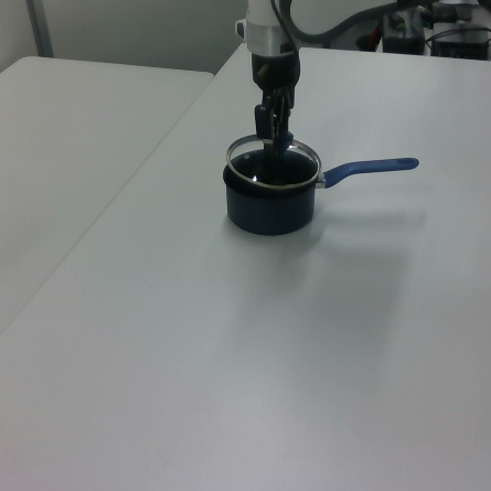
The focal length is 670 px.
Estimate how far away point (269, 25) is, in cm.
100.4
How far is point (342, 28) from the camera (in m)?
0.893
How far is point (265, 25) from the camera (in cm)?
100.5
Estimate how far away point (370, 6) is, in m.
0.866
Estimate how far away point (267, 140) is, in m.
1.122
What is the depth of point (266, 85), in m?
1.068
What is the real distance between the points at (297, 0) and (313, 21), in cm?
3.5
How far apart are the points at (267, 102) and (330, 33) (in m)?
0.195
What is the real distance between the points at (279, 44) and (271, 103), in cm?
9.8
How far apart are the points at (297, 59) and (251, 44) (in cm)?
7.8
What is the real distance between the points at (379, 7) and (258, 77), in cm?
25.1
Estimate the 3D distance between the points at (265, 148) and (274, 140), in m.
0.020
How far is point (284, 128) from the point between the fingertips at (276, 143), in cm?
3.4
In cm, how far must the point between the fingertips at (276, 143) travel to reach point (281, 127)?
3.4
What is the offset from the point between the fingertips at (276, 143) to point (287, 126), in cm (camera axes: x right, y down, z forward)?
2.0, -3.2, 0.6
